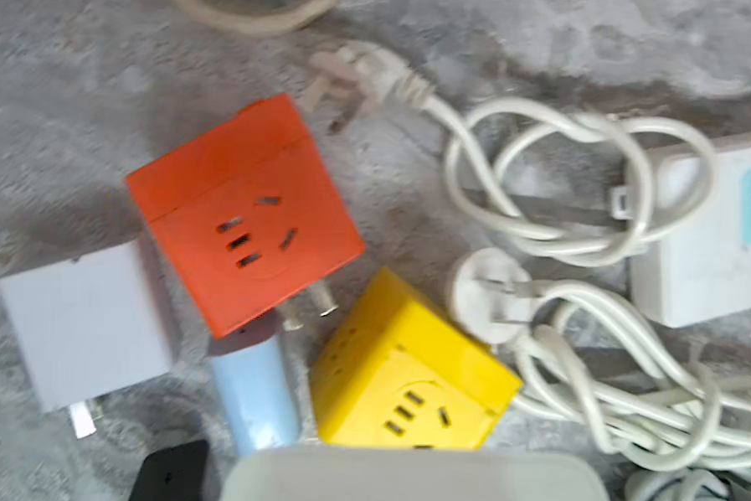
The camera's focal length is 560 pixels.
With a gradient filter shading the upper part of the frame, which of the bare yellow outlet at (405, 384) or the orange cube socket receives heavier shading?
the orange cube socket
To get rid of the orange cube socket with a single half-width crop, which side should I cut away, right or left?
left
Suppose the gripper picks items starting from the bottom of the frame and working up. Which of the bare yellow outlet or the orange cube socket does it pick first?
the bare yellow outlet
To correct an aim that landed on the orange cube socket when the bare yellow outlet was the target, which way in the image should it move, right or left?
right
